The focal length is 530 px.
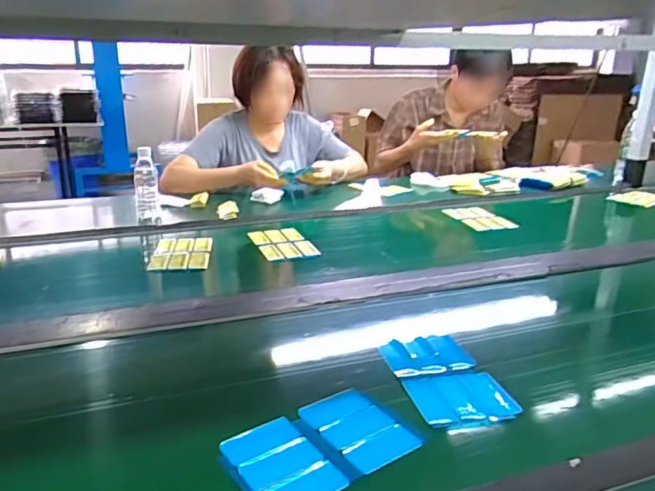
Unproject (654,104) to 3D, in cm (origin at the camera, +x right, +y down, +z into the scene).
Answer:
(99.5, -43.3, 169.5)

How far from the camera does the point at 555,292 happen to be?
2.036 metres

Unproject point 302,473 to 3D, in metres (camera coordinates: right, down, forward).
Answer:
(-0.026, 0.225, 0.519)

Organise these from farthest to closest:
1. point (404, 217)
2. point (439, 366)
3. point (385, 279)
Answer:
point (404, 217) > point (385, 279) > point (439, 366)

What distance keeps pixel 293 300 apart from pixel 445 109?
1.504m

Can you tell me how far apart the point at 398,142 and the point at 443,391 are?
5.310 feet

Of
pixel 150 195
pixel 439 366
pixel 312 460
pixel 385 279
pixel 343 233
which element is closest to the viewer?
pixel 312 460

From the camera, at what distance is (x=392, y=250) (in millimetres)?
2093

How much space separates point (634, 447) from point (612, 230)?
1483mm

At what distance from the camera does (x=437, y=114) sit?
2.124 m

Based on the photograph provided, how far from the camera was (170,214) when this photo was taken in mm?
1511

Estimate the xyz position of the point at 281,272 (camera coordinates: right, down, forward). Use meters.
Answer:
(-0.164, 0.095, 1.846)

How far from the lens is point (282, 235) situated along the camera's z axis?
123.9cm

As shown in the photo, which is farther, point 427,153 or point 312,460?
point 427,153

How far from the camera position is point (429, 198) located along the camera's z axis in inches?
71.32

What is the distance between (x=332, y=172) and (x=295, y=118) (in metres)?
0.308

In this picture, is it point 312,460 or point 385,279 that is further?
point 385,279

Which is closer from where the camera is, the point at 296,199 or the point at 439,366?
the point at 439,366

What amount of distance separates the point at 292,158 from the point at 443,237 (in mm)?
659

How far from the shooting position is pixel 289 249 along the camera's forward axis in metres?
1.174

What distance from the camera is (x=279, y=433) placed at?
1.868 ft

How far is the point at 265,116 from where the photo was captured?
69.86 inches

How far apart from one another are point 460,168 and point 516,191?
44.4 cm
